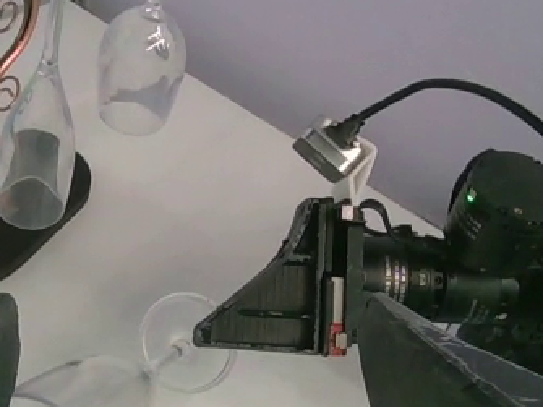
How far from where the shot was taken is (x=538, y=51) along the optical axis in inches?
28.54

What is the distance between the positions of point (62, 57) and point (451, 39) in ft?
1.630

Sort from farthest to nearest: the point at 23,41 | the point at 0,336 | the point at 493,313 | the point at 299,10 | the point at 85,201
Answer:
1. the point at 299,10
2. the point at 85,201
3. the point at 23,41
4. the point at 493,313
5. the point at 0,336

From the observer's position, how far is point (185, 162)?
2.503 ft

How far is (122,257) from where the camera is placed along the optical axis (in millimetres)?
629

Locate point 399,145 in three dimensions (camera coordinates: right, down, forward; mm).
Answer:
(166, -76, 860)

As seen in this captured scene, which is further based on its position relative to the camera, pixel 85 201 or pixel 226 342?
pixel 85 201

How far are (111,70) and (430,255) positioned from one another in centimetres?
27.2

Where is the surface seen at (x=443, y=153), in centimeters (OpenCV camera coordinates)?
(21.6, -6.3, 83.6)

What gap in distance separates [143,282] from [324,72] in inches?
15.84

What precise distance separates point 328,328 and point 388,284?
1.84 inches

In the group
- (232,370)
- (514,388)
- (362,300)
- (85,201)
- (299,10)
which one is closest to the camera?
(514,388)

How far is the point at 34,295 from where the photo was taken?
562mm

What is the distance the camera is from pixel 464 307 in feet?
1.357

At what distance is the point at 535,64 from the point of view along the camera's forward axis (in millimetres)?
733

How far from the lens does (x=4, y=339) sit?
129 mm

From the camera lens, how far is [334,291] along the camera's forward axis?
39.5 cm

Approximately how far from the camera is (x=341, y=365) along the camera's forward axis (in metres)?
0.619

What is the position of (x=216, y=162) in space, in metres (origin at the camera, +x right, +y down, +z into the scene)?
(-0.069, -0.049, 0.780)

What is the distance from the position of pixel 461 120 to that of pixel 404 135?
0.071 m

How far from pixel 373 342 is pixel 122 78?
1.293ft

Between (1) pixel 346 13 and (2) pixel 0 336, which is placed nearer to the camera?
(2) pixel 0 336

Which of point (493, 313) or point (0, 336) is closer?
point (0, 336)
